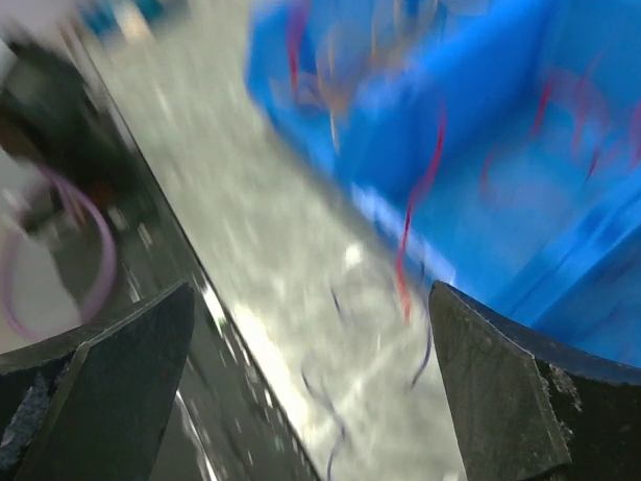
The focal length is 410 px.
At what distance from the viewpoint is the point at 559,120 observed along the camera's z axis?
0.361 metres

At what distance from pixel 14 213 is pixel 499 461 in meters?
0.531

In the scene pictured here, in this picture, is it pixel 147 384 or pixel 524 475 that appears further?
pixel 147 384

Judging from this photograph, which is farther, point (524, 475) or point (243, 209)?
point (243, 209)

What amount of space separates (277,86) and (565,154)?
0.266 meters

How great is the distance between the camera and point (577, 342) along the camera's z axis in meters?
0.283

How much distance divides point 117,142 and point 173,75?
116mm

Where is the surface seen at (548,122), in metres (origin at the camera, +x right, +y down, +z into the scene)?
(0.205, -0.106, 0.362)

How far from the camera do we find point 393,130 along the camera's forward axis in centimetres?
29.0

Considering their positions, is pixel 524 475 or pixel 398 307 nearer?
pixel 524 475

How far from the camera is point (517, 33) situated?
301 mm

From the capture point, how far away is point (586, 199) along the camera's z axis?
0.325 m

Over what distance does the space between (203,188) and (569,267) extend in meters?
0.332

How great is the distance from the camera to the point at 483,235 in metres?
0.332

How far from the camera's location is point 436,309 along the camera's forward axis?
14.1 centimetres

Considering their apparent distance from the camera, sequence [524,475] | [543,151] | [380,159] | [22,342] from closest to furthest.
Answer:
[524,475], [380,159], [543,151], [22,342]

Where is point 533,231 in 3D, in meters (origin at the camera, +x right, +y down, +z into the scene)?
(0.170, -0.007, 0.324)

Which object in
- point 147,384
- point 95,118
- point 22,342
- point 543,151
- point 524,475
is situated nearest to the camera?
point 524,475

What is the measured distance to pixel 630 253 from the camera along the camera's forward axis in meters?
0.299

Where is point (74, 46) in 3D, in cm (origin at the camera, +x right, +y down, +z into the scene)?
(-34.9, -27.5, 58.0)

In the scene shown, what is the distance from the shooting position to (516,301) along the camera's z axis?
227mm

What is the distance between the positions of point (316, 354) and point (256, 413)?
63 mm

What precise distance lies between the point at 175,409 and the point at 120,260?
157 millimetres
